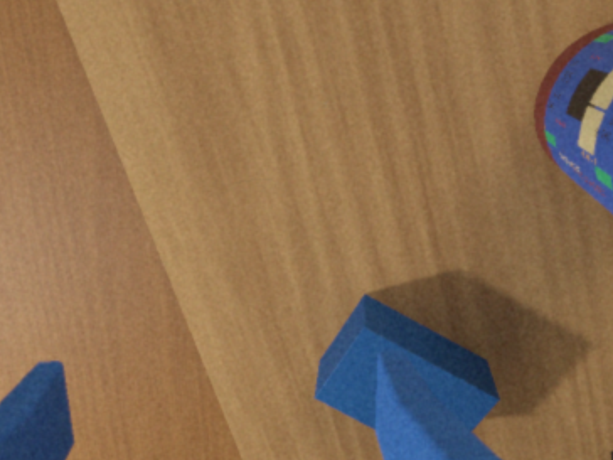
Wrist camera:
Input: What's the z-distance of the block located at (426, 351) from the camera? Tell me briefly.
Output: Approximately 24.1 centimetres.
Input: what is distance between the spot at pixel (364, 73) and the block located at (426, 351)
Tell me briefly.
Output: Best guess: 11.4 centimetres.
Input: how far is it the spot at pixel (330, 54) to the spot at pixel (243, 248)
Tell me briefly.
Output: It comes to 8.9 centimetres.
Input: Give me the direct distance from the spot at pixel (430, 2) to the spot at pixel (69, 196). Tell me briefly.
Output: My estimate is 17.1 centimetres.
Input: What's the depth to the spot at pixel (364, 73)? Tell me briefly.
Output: 22.6 centimetres, roughly.
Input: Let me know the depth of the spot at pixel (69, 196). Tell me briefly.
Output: Around 25.9 centimetres.
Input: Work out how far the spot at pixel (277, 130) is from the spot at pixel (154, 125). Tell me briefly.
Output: ~5.1 centimetres
